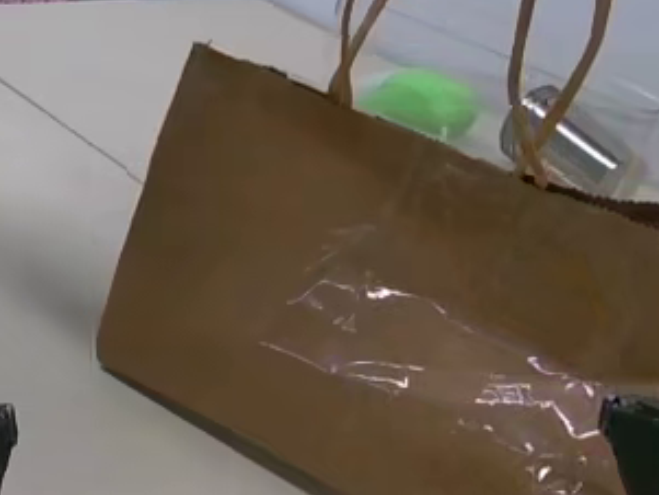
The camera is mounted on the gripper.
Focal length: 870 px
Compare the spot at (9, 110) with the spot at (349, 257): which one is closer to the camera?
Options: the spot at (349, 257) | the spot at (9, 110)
the spot at (349, 257)

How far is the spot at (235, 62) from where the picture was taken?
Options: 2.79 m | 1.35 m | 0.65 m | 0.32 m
0.32 m

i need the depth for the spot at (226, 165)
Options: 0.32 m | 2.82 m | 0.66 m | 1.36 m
0.32 m

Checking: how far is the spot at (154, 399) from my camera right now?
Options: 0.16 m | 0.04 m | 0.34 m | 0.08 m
0.34 m

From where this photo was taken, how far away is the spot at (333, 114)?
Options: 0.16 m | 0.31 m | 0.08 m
0.31 m

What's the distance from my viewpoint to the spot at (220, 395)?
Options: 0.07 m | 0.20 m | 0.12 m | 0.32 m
0.32 m

